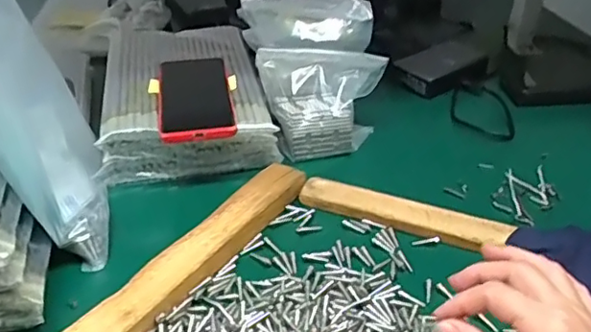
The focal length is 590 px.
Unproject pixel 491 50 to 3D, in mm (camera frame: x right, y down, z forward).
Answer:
(299, -176, 894)

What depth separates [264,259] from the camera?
20.94 inches

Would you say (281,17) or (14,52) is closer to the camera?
(14,52)

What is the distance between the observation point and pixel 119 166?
61.4cm

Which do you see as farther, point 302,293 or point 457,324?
point 302,293

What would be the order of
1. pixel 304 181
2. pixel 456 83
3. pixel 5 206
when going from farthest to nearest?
pixel 456 83 > pixel 304 181 > pixel 5 206

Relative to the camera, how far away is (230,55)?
731mm

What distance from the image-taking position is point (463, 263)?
0.521 m

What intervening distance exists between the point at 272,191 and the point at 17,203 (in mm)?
229

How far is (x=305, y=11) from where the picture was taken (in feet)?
2.107

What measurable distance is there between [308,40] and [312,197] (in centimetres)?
17.8

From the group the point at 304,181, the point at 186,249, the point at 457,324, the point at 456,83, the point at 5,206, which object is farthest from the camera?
the point at 456,83

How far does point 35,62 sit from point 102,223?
0.511 feet

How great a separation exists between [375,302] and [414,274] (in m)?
0.054

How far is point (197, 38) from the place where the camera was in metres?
0.774

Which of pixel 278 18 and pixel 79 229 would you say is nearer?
pixel 79 229

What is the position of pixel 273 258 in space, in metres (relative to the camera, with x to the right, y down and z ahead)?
(-0.020, 0.084, 0.533)

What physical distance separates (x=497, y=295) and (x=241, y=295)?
22.0 centimetres

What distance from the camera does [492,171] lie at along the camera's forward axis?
65.1 centimetres

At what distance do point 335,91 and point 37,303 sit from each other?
375 mm

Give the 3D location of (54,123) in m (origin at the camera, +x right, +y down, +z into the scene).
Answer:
(-0.222, -0.039, 0.540)

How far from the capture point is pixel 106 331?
0.435 meters

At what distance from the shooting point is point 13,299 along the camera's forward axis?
441 mm
